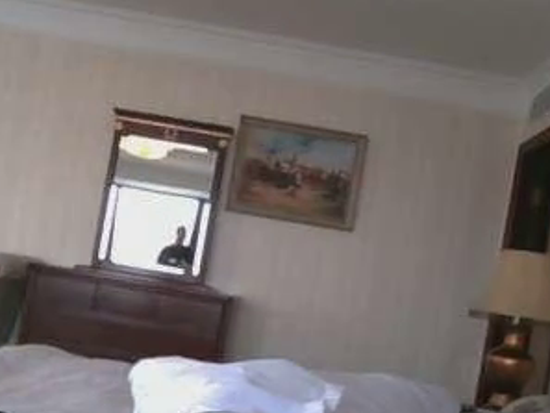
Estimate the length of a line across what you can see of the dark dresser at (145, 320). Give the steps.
True span ~ 111.7 cm
Endpoints: (25, 303), (227, 332)
Apparent span = sqrt((227 - 25)**2 + (332 - 303)**2) = 204 px
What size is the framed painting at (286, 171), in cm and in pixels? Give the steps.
True span ~ 77.9 cm
Endpoints: (233, 162), (359, 184)
Apparent span = sqrt((359 - 233)**2 + (184 - 162)**2) = 128 px
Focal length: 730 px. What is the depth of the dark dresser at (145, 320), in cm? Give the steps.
Distance from the camera = focal length * true span / apparent span = 730 * 111.7 / 204 = 399.7 cm
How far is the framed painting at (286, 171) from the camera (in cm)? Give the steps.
Distance from the camera = focal length * true span / apparent span = 730 * 77.9 / 128 = 444.3 cm
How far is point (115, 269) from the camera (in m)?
4.407
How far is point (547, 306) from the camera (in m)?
3.095
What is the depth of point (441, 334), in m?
4.482
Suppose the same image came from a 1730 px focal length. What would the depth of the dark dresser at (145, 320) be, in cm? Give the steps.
Distance from the camera = focal length * true span / apparent span = 1730 * 111.7 / 204 = 947.3 cm
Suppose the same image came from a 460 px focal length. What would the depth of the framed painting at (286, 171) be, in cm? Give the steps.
Distance from the camera = focal length * true span / apparent span = 460 * 77.9 / 128 = 280.0 cm
